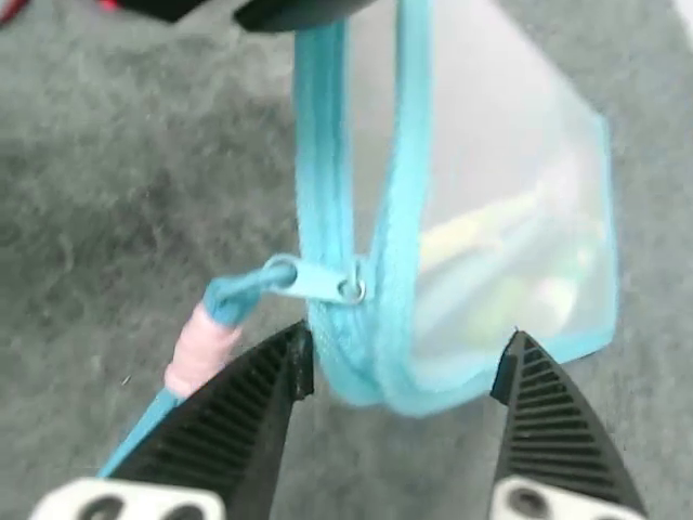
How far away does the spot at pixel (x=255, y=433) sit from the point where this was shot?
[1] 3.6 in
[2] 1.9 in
1
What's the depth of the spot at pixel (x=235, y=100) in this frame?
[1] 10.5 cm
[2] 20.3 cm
2
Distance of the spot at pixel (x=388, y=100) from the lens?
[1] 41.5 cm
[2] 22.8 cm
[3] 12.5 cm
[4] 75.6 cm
2
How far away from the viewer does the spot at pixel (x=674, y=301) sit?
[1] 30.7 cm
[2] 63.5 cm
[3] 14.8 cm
1
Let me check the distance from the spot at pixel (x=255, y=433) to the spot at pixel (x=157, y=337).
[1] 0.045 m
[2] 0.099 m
2
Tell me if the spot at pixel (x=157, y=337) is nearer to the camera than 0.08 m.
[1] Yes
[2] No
2
